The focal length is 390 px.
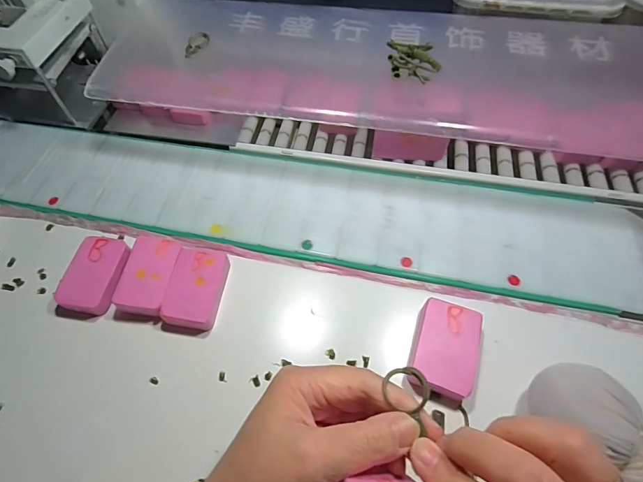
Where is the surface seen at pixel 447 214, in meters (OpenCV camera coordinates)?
(0.125, -0.028, 0.399)

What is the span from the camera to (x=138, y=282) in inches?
13.53

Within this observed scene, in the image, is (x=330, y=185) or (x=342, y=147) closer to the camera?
(x=330, y=185)

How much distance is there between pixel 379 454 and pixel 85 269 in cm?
30.4

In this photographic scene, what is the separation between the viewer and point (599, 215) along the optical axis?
1.329 feet

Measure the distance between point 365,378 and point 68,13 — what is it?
52.1 centimetres

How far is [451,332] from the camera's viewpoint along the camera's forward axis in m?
0.33

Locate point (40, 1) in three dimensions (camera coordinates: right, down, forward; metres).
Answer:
(-0.334, -0.285, 0.422)

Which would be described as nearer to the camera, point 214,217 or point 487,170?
point 214,217

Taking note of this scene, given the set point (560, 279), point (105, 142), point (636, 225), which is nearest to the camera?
point (560, 279)

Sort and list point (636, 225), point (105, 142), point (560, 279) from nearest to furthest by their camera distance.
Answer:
point (560, 279) < point (636, 225) < point (105, 142)

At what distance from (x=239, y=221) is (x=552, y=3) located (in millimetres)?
394

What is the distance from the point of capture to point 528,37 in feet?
1.29

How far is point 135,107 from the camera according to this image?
48.3 centimetres

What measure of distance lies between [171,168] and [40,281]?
17.4cm

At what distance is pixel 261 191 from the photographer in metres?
0.42

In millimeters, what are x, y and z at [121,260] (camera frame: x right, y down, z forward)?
(-191, 18, 356)

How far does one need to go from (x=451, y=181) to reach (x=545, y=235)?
0.10 m

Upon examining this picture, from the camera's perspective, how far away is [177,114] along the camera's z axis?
468 mm

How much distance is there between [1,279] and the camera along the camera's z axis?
14.41 inches

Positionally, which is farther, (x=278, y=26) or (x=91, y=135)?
(x=91, y=135)

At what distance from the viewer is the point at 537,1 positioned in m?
0.41

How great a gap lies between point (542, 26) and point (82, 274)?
514 millimetres
